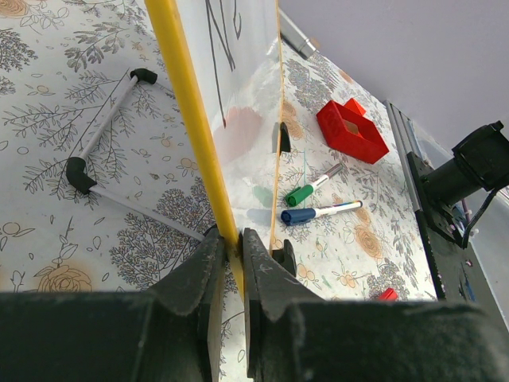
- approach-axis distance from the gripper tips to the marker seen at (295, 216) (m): 0.10
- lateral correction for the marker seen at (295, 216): right
